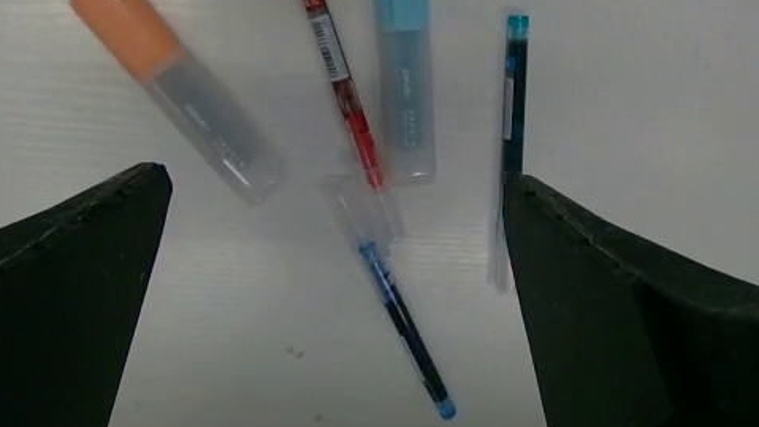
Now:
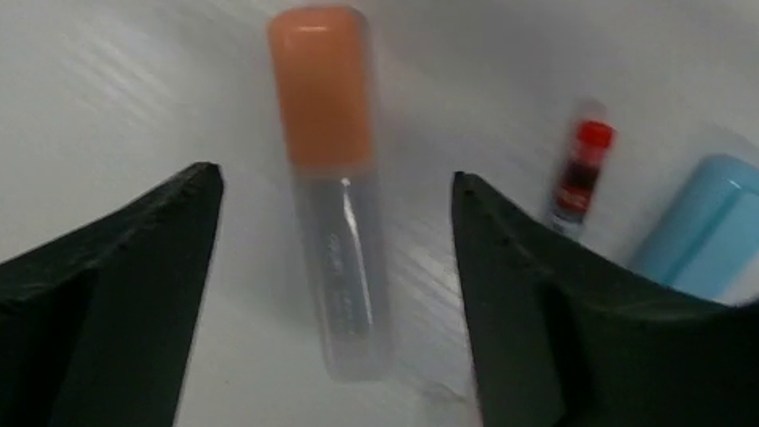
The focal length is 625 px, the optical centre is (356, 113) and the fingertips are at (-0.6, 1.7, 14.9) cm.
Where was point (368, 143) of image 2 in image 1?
[170, 35]
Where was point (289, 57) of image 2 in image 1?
[90, 12]
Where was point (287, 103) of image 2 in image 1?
[107, 39]
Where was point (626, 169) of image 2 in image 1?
out of view
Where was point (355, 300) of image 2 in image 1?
[230, 139]
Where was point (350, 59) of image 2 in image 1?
out of view
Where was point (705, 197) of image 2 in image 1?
out of view
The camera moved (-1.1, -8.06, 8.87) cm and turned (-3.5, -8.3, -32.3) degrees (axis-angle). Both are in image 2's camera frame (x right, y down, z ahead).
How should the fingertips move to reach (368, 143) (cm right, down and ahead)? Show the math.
Same point in image 1: (170, 35)
Lens distortion: small
With the camera's turn undone = (170, 35) rotated by (3.5, 8.3, 32.3) degrees = (338, -62)
Parallax in y = -62 - 143 = -205 px
Pixels from centre = -62 - 113 = -175 px
Depth = (focal length × move down - pixels from centre × move ahead) / parallax = (625 × (-8.06) - (-175) × 8.87) / (-205) = (-5037.5 - (-1552.25)) / (-205) = -3485.25 / (-205) = 17.0 cm
Right of the camera = (x - centre x) × depth / focal length = (368 - 356) × 17.0 / 625 = 0.3 cm
Down from the camera = (y - centre y) × depth / focal length = (143 - 113) × 17.0 / 625 = 0.8 cm
From the fingertips = (right, down, depth) - fingertips = (0.3, 0.8, 17.0) - (-0.6, 1.7, 14.9) = (0.9, -0.9, 2.1) cm
Between the fingers? no
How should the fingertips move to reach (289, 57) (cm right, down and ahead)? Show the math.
Same point in image 1: (90, 12)
Lens distortion: small
With the camera's turn undone = (90, 12) rotated by (3.5, 8.3, 32.3) degrees = (285, -121)
Parallax in y = -121 - 57 = -178 px
Pixels from centre = -121 - 113 = -234 px
Depth = (focal length × move down - pixels from centre × move ahead) / parallax = (625 × (-8.06) - (-234) × 8.87) / (-178) = (-5037.5 - (-2075.58)) / (-178) = -2961.92 / (-178) = 16.6 cm
Right of the camera = (x - centre x) × depth / focal length = (289 - 356) × 16.6 / 625 = -1.8 cm
Down from the camera = (y - centre y) × depth / focal length = (57 - 113) × 16.6 / 625 = -1.5 cm
From the fingertips = (right, down, depth) - fingertips = (-1.8, -1.5, 16.6) - (-0.6, 1.7, 14.9) = (-1.2, -3.2, 1.7) cm
Between the fingers? no
